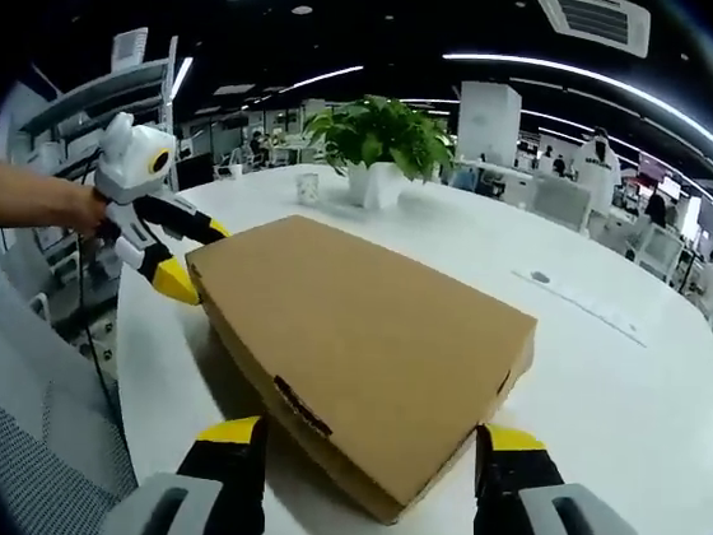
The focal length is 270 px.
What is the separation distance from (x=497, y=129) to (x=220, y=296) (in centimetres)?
548.2

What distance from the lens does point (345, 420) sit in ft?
0.33

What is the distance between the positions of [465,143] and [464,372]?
5512 millimetres

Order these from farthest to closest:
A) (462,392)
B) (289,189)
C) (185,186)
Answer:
1. (185,186)
2. (289,189)
3. (462,392)

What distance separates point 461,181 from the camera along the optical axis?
3806 millimetres

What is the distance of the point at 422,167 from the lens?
0.65 m

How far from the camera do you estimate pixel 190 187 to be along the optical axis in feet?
6.81

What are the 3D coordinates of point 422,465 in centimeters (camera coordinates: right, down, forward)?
(2.5, 7.5, 8.0)

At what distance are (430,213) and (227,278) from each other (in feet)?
1.94

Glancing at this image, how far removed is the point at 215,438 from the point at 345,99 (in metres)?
7.04

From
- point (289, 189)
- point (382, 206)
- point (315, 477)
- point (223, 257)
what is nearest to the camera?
point (315, 477)

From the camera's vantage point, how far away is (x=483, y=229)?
23.90 inches

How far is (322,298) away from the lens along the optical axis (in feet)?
0.59

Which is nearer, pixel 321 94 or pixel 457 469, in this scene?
pixel 457 469

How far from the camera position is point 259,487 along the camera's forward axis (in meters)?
0.08

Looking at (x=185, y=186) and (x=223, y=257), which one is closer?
(x=223, y=257)

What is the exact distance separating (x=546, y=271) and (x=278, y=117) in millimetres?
7312

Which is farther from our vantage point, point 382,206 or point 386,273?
point 382,206

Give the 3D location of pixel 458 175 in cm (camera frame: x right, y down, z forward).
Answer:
(155.0, -146.4, 378.2)

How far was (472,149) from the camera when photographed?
4520 mm

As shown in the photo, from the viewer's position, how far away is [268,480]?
0.441 feet

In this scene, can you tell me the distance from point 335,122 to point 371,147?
15.7 centimetres

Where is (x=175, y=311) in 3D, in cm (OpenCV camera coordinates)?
(-24.8, 5.1, 30.3)
